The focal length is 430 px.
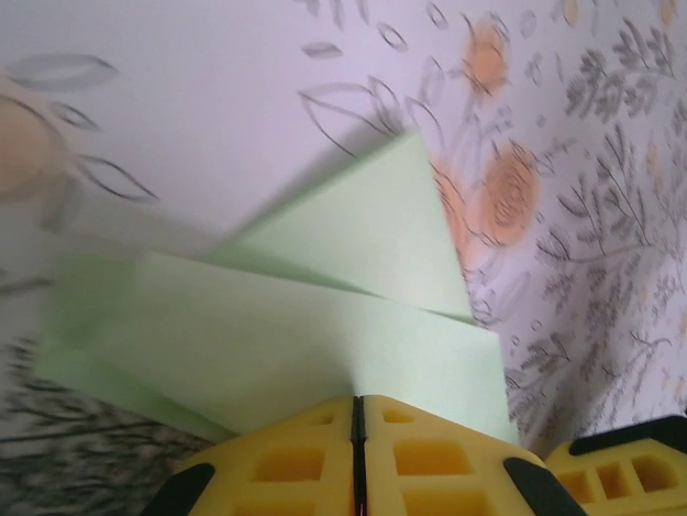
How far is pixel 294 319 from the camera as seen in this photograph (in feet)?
0.27

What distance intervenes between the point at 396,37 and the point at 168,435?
0.09 m

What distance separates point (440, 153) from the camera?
0.338ft

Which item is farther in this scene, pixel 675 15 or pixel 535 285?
pixel 675 15

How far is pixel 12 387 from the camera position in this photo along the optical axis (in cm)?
5.7

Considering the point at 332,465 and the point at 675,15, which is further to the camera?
the point at 675,15

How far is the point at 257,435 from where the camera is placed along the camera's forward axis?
73 mm

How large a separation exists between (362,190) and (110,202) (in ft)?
0.15

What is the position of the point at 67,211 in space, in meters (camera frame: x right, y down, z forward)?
(-0.037, -0.006, 0.058)

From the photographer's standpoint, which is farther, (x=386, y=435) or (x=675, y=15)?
(x=675, y=15)

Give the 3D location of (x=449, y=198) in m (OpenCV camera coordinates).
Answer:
(0.026, -0.015, 0.107)

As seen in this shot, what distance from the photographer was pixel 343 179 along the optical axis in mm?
85

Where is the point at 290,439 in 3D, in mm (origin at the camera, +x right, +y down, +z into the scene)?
(-9, 30, 71)

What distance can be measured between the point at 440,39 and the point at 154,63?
6.5 centimetres

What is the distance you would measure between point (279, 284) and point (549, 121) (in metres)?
0.10

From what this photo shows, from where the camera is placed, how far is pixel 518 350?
140mm

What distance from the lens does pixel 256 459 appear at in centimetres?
6.7

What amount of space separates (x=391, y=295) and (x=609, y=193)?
0.12 m

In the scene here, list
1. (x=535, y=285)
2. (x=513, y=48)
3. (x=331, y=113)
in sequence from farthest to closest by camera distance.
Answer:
(x=535, y=285), (x=513, y=48), (x=331, y=113)

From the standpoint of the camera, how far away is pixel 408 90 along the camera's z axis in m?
0.09

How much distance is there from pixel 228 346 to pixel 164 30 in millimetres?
51

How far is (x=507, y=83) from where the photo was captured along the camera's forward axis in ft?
0.38

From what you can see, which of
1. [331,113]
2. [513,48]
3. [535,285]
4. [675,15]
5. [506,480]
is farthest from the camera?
[675,15]
